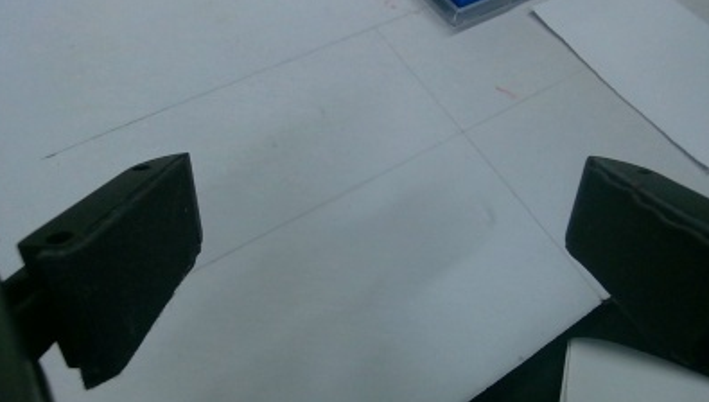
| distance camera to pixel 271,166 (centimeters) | 20 |
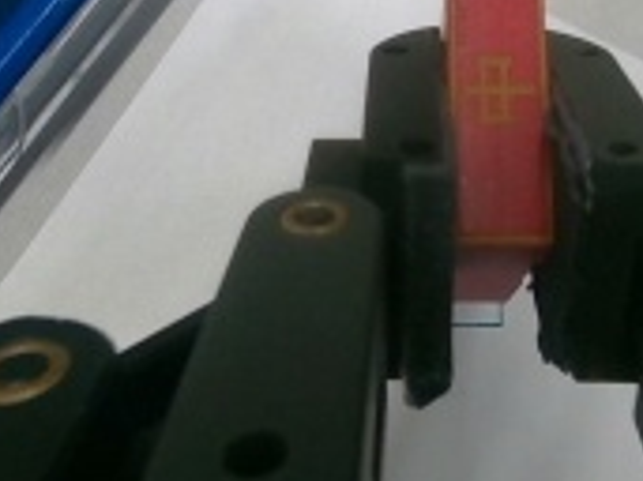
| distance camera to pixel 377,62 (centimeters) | 11 |
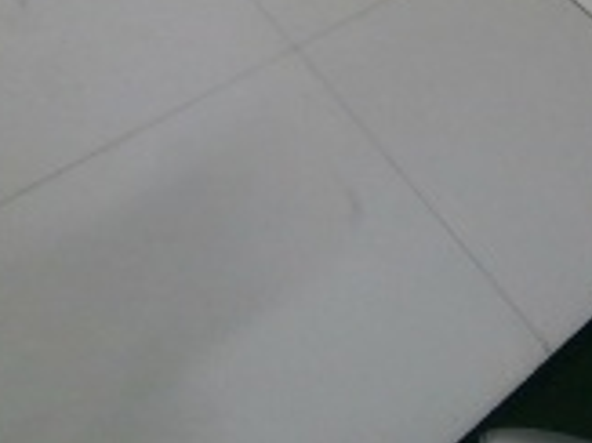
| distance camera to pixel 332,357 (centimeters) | 19 |
